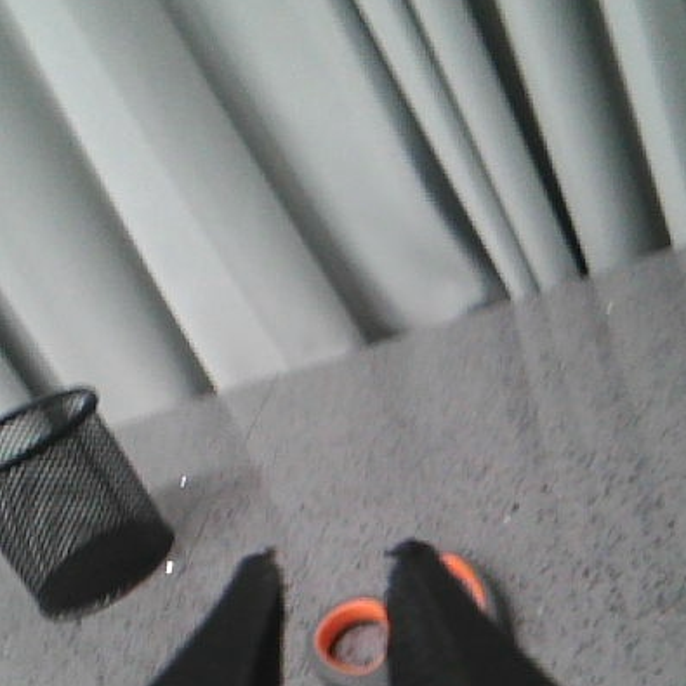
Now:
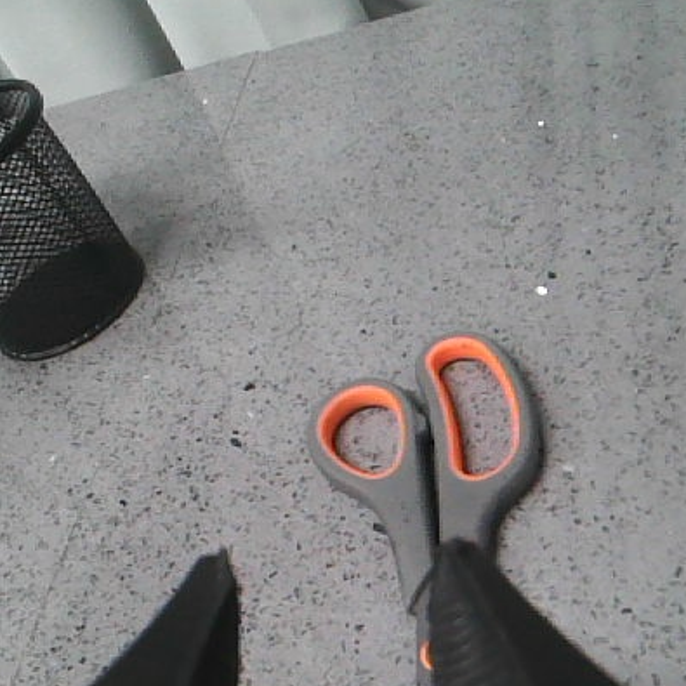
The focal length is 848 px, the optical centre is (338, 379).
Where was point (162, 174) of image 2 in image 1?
[194, 465]
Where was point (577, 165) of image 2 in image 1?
[534, 426]
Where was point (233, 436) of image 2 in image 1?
hidden
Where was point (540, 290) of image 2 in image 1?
[507, 519]
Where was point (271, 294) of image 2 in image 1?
[281, 544]
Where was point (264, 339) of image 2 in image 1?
hidden
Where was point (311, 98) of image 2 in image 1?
[321, 399]
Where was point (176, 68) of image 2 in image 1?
[210, 388]
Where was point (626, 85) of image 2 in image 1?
[571, 369]
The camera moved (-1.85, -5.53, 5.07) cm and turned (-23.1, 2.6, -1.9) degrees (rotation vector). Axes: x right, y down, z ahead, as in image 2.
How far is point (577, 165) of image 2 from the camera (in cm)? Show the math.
In image 1: (534, 426)
Lens distortion: small
With the camera's turn undone = (534, 426) rotated by (23.1, -2.6, 1.9) degrees = (508, 79)
Parallax in y = 79 − 165 = -86 px
Pixels from centre = 79 − 379 = -300 px
Depth = (focal length × move down − pixels from centre × move ahead) ÷ parallax = (848 × (-5.53) − (-300) × 5.07) ÷ (-86) = (-4689.44 − (-1521)) ÷ (-86) = -3168.44 ÷ (-86) = 36.8 cm
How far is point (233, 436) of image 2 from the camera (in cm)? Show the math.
In image 1: hidden, so can't triangulate
Estimated depth ≈ 32.5 cm
